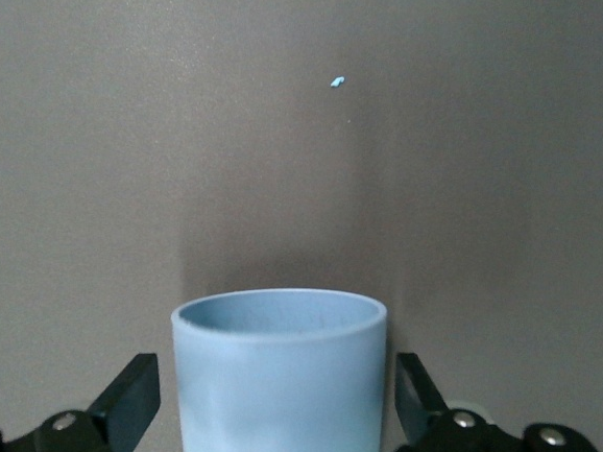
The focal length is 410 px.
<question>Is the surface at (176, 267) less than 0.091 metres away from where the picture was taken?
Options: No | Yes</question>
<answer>No</answer>
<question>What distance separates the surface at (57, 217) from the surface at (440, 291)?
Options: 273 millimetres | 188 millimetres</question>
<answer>188 millimetres</answer>
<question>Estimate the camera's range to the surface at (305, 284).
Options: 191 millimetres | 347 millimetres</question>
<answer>191 millimetres</answer>
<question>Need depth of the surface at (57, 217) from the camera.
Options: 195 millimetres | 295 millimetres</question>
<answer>195 millimetres</answer>
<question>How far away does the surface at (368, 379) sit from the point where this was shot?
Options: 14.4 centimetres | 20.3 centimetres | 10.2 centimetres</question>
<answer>14.4 centimetres</answer>
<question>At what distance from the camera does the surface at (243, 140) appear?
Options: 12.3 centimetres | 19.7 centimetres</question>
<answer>19.7 centimetres</answer>
